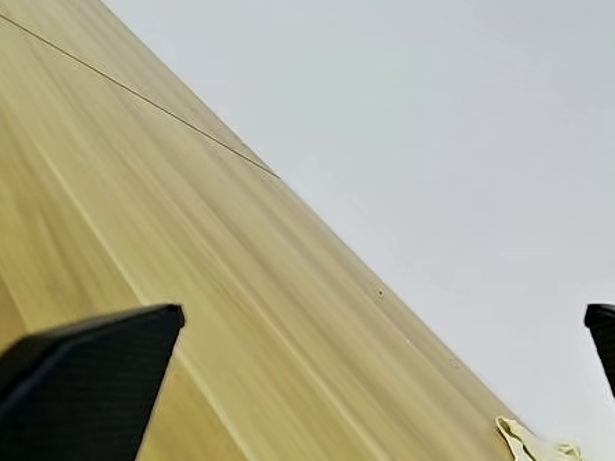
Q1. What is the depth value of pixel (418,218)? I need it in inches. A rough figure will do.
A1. 27in

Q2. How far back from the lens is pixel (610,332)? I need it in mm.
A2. 80mm

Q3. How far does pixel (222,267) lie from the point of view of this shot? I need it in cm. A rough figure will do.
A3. 38cm

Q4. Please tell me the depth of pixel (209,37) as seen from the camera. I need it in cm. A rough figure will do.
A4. 81cm

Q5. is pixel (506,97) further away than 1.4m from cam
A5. no

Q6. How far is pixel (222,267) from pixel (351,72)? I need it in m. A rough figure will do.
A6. 0.47m

